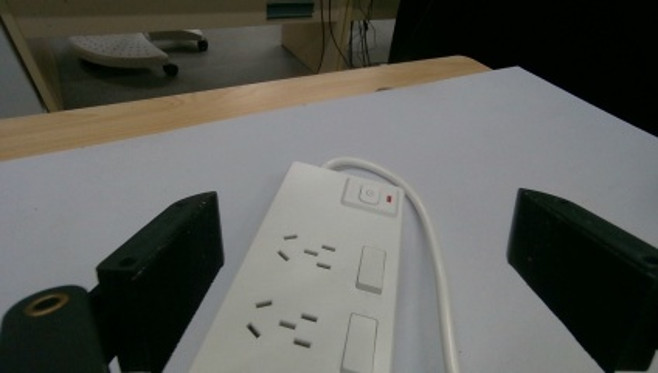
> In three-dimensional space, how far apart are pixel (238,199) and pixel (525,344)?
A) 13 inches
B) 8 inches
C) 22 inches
B
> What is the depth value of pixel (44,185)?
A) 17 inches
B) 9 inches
B
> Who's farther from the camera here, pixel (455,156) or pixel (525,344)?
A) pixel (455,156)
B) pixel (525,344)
A
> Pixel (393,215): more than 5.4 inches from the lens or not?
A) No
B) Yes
B
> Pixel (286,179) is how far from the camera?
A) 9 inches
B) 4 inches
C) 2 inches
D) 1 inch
A
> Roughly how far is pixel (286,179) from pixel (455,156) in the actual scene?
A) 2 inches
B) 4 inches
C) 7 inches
C
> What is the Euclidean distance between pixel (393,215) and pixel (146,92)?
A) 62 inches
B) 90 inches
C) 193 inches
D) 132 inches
A
